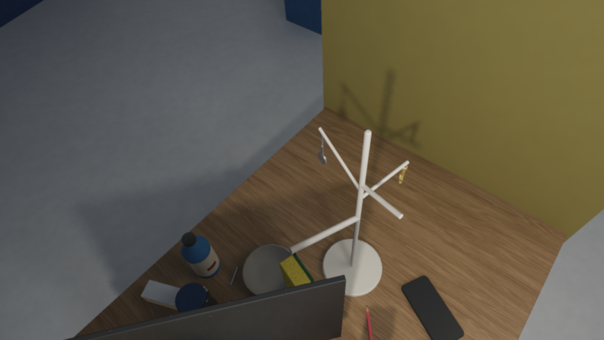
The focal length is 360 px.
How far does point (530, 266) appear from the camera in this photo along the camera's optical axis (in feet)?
2.86

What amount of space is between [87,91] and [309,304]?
8.515ft

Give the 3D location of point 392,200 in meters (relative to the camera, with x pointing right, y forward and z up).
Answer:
(0.254, 1.006, -0.086)

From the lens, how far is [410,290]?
2.781 ft

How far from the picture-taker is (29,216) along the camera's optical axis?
1.90 metres

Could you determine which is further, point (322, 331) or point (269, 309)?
point (322, 331)

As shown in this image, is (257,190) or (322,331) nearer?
(322,331)

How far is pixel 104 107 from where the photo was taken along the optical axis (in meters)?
2.38

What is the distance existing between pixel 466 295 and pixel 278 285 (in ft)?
1.46

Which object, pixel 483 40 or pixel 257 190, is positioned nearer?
pixel 483 40

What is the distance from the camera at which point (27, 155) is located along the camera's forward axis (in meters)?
2.17

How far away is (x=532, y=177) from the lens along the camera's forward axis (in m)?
0.88

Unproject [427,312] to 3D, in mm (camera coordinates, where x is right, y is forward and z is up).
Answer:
(284, 817, -322)

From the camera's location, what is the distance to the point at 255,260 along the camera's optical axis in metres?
0.91

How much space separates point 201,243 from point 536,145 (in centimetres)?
79.1

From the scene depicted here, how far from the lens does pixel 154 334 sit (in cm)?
47.4

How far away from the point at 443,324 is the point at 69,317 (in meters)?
1.57
